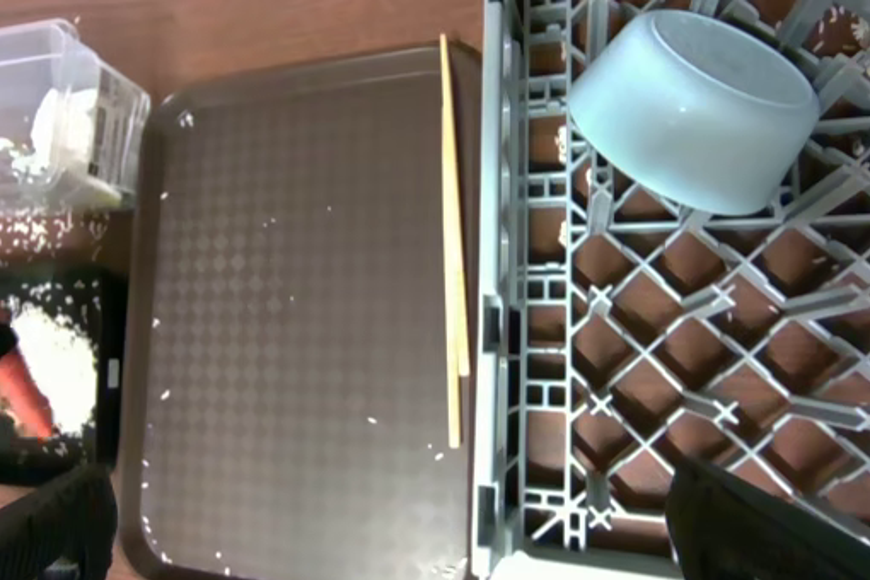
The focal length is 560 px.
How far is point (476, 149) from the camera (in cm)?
38.5
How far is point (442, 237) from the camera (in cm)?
39.1
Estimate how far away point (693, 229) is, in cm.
32.7
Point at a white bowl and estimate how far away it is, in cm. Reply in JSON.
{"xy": [693, 104], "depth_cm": 23.9}
